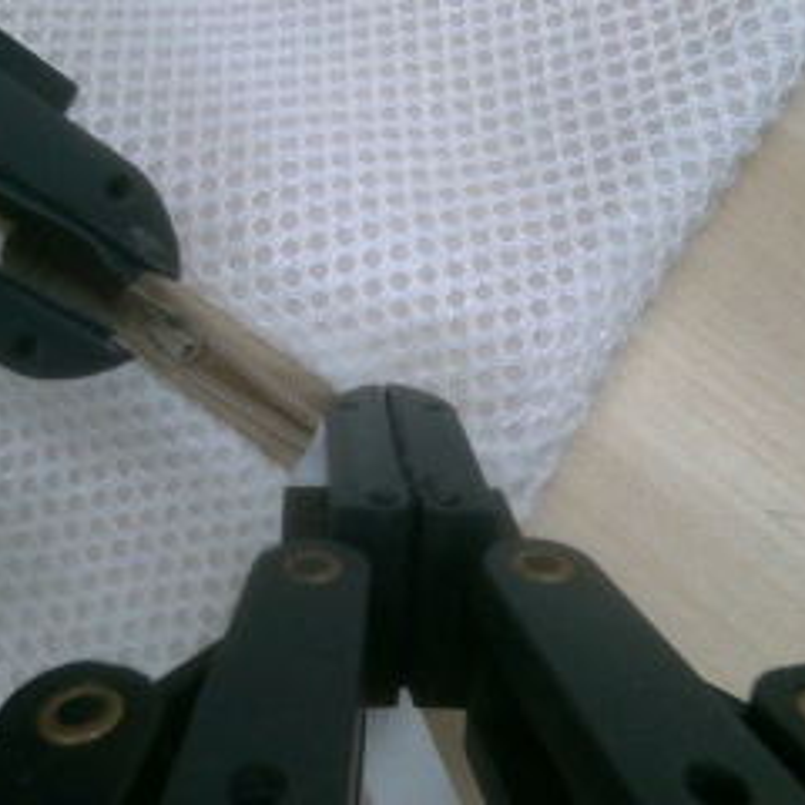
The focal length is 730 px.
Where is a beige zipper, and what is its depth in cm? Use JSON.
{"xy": [236, 394], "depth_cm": 11.4}
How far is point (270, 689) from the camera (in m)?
0.049
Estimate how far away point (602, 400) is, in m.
0.112
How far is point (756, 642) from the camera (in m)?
0.104
